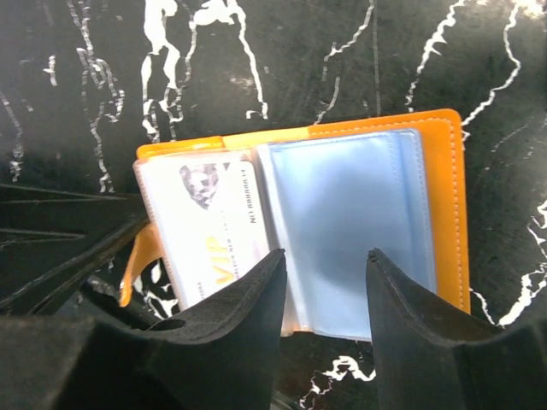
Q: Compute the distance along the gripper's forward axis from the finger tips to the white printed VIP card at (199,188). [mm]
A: Around 36 millimetres forward.
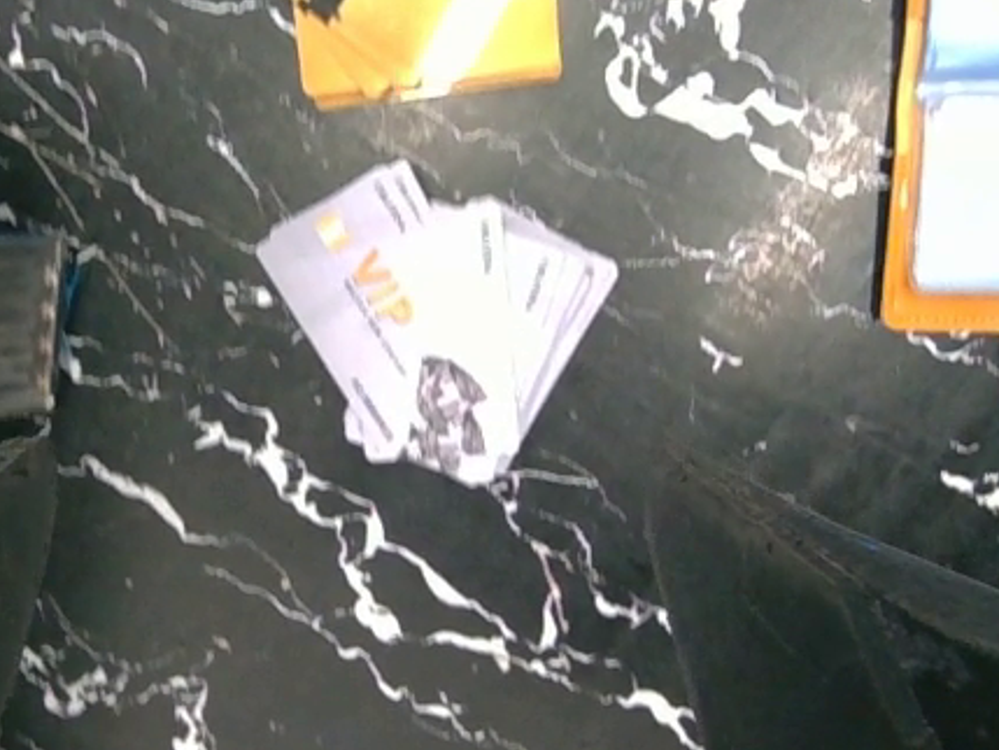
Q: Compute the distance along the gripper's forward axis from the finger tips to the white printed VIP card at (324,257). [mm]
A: Around 160 millimetres forward.
